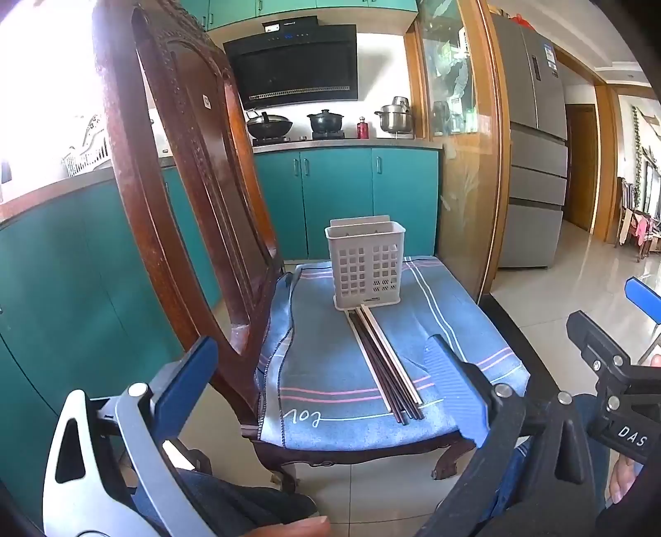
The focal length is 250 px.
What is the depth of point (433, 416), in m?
0.258
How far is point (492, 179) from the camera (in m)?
0.819
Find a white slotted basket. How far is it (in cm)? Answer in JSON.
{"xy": [366, 247], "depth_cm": 44.5}
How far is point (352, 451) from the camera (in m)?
0.250
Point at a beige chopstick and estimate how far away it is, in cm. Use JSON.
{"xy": [354, 331], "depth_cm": 43.6}
